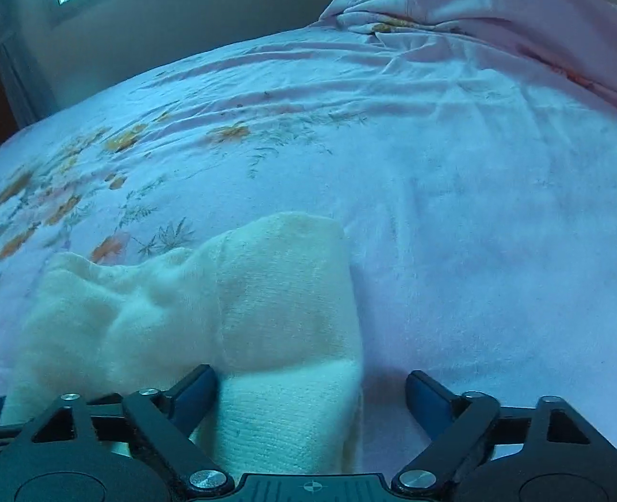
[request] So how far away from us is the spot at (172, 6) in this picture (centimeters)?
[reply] 125.7 centimetres
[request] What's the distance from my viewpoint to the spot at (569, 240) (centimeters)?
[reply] 17.8 centimetres
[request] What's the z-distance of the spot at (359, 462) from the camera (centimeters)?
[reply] 11.0 centimetres
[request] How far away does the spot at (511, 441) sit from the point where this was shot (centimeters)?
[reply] 7.4 centimetres
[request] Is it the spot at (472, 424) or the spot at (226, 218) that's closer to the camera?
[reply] The spot at (472, 424)
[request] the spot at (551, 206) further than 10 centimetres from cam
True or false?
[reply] True
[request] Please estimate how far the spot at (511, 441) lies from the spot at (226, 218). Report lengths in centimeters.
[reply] 21.0 centimetres
